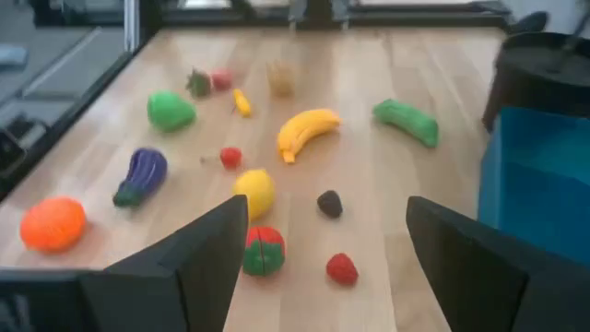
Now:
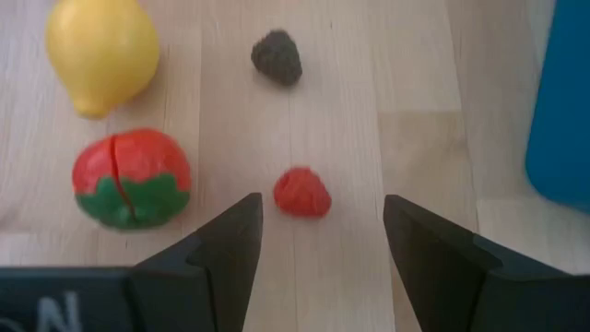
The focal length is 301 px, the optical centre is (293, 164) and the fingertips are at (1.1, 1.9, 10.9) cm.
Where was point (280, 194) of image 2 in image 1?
[330, 265]
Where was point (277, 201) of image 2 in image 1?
[328, 271]
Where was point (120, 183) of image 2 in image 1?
[261, 242]
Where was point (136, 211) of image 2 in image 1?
[264, 258]
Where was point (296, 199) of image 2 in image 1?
[338, 267]
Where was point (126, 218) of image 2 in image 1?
[259, 260]
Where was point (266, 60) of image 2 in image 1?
[325, 203]
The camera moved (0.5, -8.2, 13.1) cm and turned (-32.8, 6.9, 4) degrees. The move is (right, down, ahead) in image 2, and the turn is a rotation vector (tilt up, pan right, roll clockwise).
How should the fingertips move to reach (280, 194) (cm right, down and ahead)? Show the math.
Match in image 1: (330, 265)
Lens distortion: small
With the camera's turn undone = (330, 265) rotated by (32.8, -6.9, -4) degrees = (293, 86)
Shift in y = 86 - 194 = -108 px
Pixels from centre = 86 - 164 = -78 px
Depth = (focal length * move down - pixels from centre * move ahead) / shift = (301 * (-8.2) - (-78) * 13.1) / (-108) = (-2468.2 - (-1021.8)) / (-108) = -1446.4 / (-108) = 13.4 cm
Right of the camera = (x - centre x) * depth / focal length = (280 - 293) * 13.4 / 301 = -0.6 cm
Down from the camera = (y - centre y) * depth / focal length = (194 - 164) * 13.4 / 301 = 1.3 cm
From the fingertips = (right, down, depth) - fingertips = (-0.6, 1.3, 13.4) - (1.1, 1.9, 10.9) = (-1.7, -0.6, 2.5) cm
Between the fingers? no
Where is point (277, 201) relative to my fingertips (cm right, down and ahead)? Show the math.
Match in image 1: (328, 271)
Lens distortion: small
With the camera's turn undone = (328, 271) rotated by (32.8, -6.9, -4) degrees = (291, 92)
Shift in y = 92 - 201 = -109 px
Pixels from centre = 92 - 164 = -72 px
Depth = (focal length * move down - pixels from centre * move ahead) / shift = (301 * (-8.2) - (-72) * 13.1) / (-109) = (-2468.2 - (-943.2)) / (-109) = -1525 / (-109) = 14.0 cm
Right of the camera = (x - centre x) * depth / focal length = (277 - 293) * 14.0 / 301 = -0.7 cm
Down from the camera = (y - centre y) * depth / focal length = (201 - 164) * 14.0 / 301 = 1.7 cm
From the fingertips = (right, down, depth) - fingertips = (-0.7, 1.7, 14.0) - (1.1, 1.9, 10.9) = (-1.8, -0.2, 3.1) cm
Between the fingers? no
